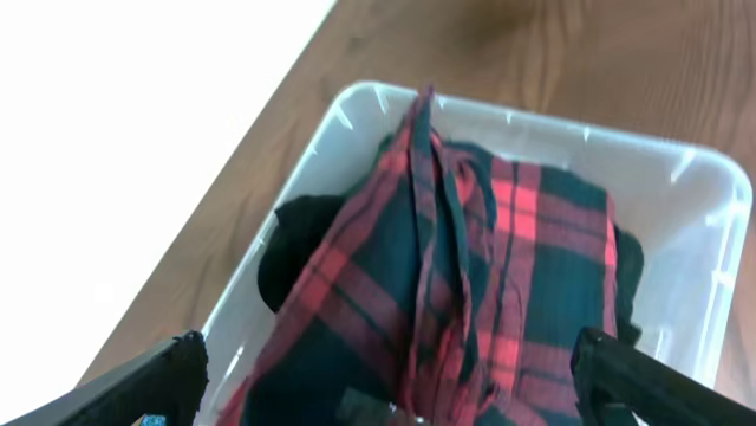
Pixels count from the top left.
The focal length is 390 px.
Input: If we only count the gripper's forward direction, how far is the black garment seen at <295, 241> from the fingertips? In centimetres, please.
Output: 15.6 centimetres
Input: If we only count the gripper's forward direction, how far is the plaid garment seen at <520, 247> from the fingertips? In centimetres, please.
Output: 11.0 centimetres
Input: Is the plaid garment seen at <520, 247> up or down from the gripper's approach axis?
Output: Down
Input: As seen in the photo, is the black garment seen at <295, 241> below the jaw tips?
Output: No
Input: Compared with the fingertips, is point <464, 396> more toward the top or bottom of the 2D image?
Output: Bottom
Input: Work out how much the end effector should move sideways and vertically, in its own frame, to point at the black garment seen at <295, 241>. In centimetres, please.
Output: Left 5.7 centimetres, down 6.0 centimetres
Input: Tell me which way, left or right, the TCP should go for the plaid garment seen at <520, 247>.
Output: Right
